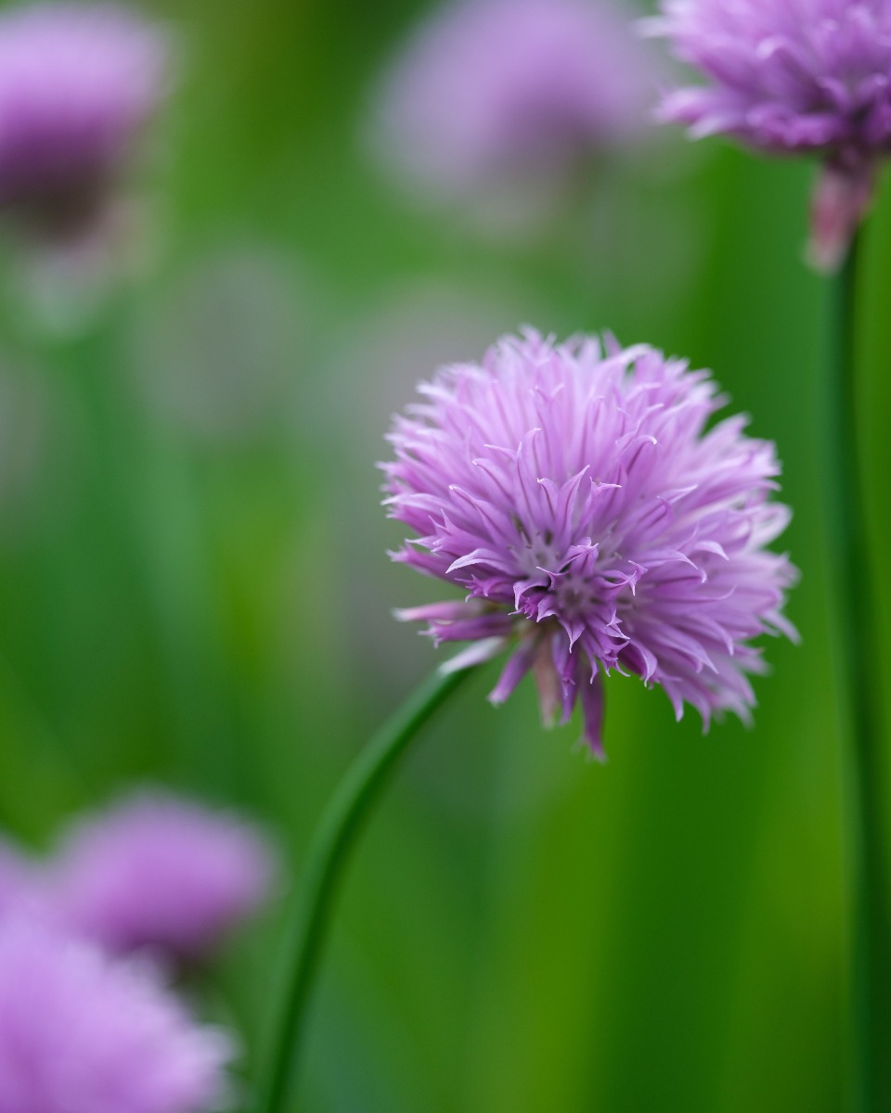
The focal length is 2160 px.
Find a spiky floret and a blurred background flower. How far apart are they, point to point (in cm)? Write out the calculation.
Spiky floret: pixel (592, 524), depth: about 17.4 cm
Blurred background flower: pixel (160, 876), depth: about 25.3 cm
Offset across the image: about 6.1 cm
Depth offset = 25.3 - 17.4 = 7.9 cm
Distance = sqrt(offset across the image^2 + depth offset^2) = sqrt(6.1^2 + 7.9^2) = 10.0 cm
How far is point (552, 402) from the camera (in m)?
0.174
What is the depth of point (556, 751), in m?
0.320
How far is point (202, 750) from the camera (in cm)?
32.0
